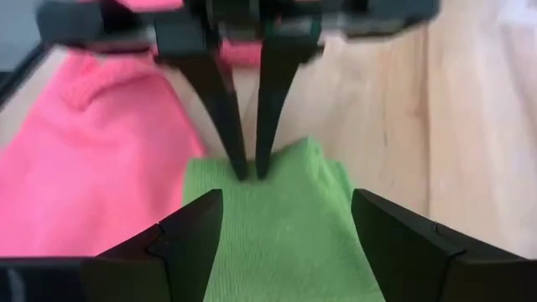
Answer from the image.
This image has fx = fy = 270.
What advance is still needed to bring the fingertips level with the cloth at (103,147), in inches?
About 3.3 in
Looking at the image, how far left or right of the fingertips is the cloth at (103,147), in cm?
Left 12.5 cm
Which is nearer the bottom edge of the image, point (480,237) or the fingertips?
Point (480,237)
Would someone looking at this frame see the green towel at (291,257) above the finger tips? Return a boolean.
False
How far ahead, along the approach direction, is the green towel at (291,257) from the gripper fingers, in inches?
About 0.9 in
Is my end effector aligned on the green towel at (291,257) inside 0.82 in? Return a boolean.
False
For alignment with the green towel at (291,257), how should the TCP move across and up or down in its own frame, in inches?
Right 0.1 in and down 2.0 in
